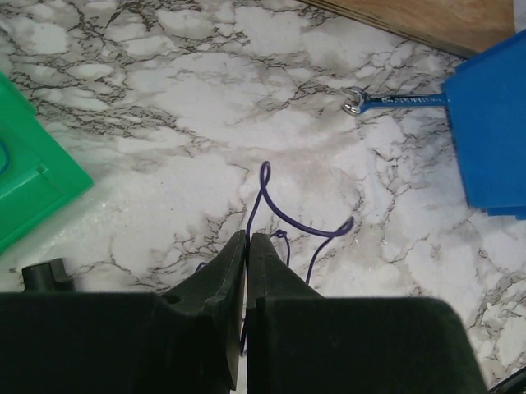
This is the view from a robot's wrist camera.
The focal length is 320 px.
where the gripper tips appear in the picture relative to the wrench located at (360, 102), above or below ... below
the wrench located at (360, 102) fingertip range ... 18.7 centimeters
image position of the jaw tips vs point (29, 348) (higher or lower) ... higher
